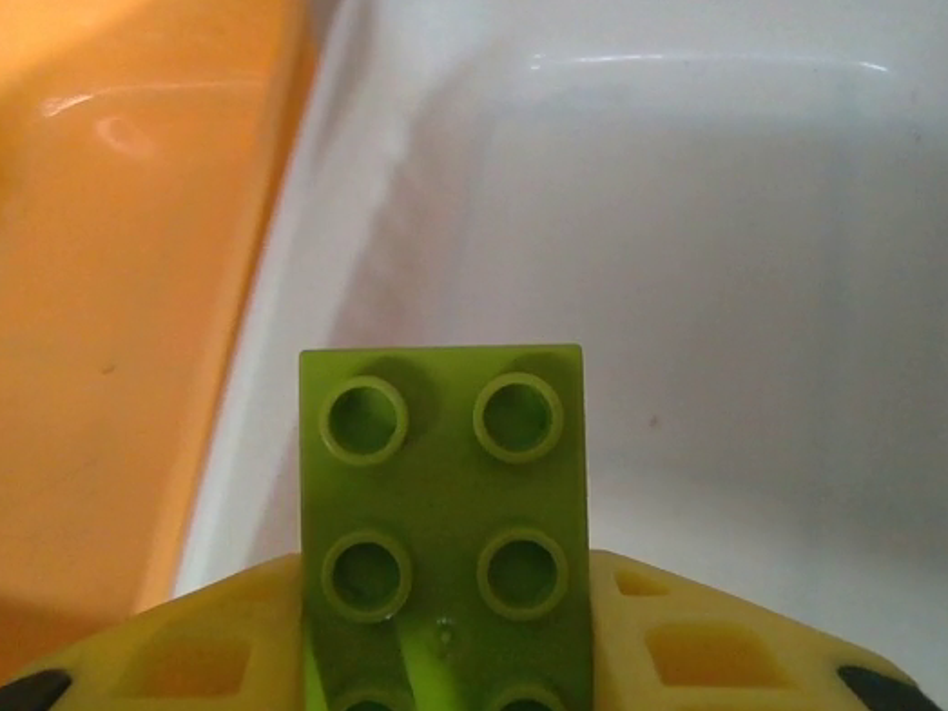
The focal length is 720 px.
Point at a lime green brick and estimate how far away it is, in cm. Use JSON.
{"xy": [443, 454], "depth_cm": 7.7}
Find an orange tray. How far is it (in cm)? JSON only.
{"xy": [77, 91], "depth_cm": 26.4}
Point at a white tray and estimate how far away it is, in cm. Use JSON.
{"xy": [680, 131], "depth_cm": 20.3}
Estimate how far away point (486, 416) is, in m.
0.077
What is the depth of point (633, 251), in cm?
19.6
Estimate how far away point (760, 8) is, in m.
0.187
